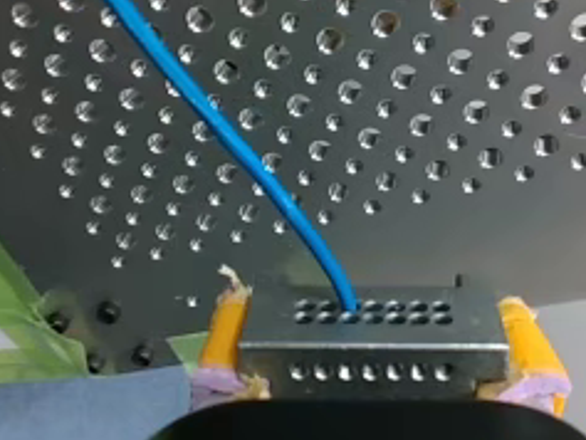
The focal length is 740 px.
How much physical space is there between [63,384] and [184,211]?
269mm

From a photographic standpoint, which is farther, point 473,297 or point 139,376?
point 139,376

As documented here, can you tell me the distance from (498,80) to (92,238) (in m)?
0.186

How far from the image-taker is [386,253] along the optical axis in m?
0.305

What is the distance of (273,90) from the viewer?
0.268 meters

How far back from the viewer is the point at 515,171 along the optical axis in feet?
0.877

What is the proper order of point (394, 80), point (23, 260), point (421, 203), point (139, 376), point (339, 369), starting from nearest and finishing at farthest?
point (339, 369) < point (394, 80) < point (421, 203) < point (23, 260) < point (139, 376)

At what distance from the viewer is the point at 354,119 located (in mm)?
268

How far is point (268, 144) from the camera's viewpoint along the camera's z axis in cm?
28.3

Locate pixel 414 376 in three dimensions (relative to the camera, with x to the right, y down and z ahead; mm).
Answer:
(18, 23, 110)

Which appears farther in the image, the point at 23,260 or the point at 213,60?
the point at 23,260

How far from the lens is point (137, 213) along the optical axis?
31.9cm

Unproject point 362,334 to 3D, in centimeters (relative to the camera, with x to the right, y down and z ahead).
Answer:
(1.0, 1.7, 11.0)

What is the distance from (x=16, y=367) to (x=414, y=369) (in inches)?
13.97

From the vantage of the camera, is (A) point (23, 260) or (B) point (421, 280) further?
(A) point (23, 260)

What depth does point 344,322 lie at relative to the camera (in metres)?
0.112

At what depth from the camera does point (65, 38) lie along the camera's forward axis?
27.4cm

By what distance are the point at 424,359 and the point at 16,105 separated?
234 millimetres

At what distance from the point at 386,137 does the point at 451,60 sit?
37 millimetres

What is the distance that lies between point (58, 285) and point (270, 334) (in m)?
0.267

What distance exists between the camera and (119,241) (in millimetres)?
331

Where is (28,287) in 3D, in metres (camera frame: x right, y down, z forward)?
(-0.123, 0.032, 0.362)

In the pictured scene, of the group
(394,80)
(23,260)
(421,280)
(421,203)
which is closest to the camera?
(394,80)
